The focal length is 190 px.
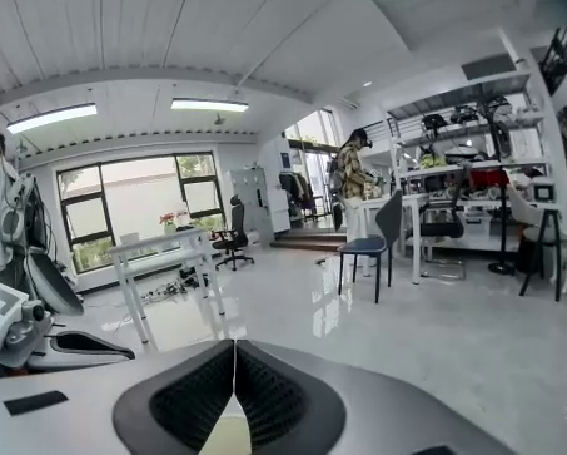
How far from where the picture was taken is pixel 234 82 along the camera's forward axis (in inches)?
91.92

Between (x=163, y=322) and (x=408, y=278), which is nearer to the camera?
(x=163, y=322)

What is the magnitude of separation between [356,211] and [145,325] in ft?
8.126

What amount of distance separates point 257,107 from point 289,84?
2.720ft

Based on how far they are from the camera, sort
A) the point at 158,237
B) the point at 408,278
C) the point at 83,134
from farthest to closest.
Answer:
the point at 83,134 > the point at 408,278 > the point at 158,237

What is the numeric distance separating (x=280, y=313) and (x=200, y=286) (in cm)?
100.4

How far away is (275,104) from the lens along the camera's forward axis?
11.602ft

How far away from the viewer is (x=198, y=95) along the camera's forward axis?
2536 mm

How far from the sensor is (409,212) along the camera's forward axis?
2657 millimetres

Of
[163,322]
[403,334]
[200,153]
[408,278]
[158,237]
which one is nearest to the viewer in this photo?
[403,334]

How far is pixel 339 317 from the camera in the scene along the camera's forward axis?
1.284 metres

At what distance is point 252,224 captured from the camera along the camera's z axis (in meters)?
4.187

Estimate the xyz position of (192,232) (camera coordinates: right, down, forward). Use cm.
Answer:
(-69.7, 2.9, 132.7)

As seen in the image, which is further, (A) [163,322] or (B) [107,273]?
(B) [107,273]

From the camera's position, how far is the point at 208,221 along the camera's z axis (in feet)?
13.983

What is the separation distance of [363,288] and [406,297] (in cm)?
38.6

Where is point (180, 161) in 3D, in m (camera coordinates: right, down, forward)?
(-2.290, -1.606, 3.834)

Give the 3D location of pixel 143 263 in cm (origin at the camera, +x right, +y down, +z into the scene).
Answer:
(-116.8, 29.1, 127.3)

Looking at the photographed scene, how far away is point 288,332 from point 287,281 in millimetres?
973

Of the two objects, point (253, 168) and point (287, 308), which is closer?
point (287, 308)

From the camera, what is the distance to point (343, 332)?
1.105 m

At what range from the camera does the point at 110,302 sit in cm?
180.7

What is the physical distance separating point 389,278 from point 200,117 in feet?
12.969
